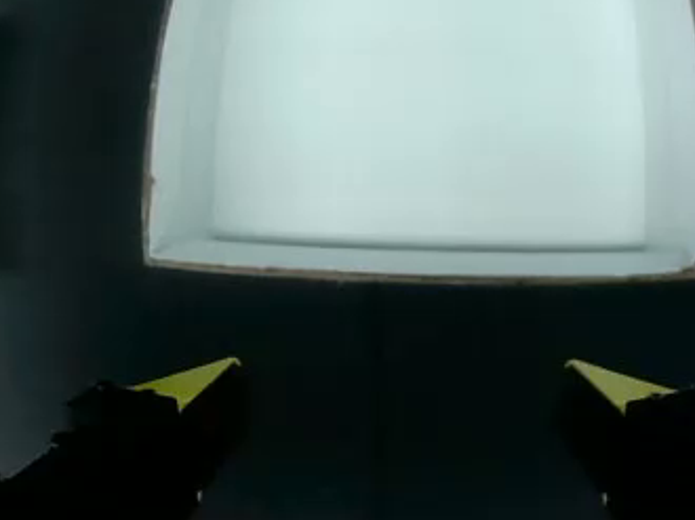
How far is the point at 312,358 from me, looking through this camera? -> 371 millimetres from the camera.
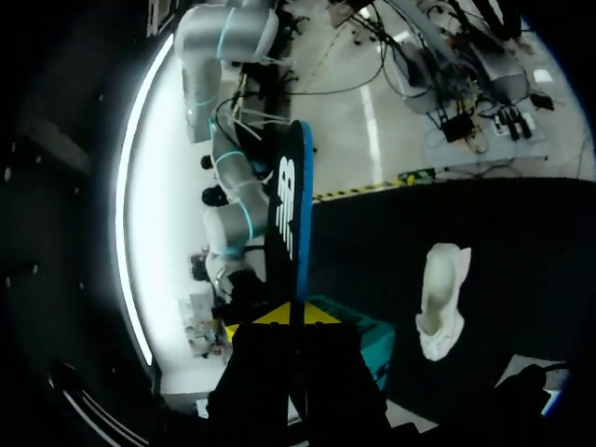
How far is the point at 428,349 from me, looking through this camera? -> 315 millimetres from the camera.
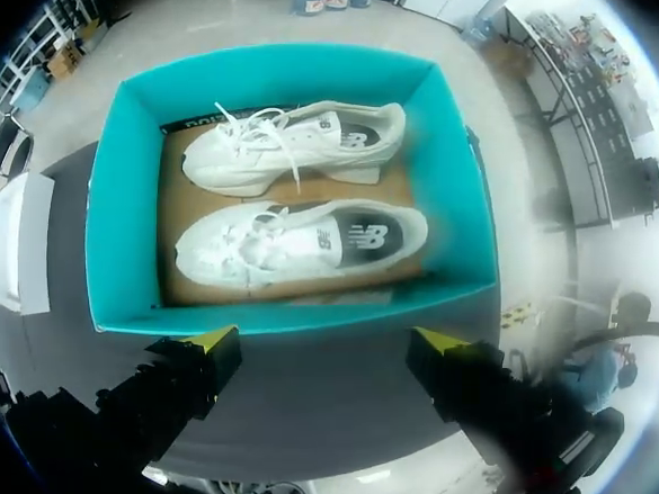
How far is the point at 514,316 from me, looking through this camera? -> 1321 millimetres from the camera.
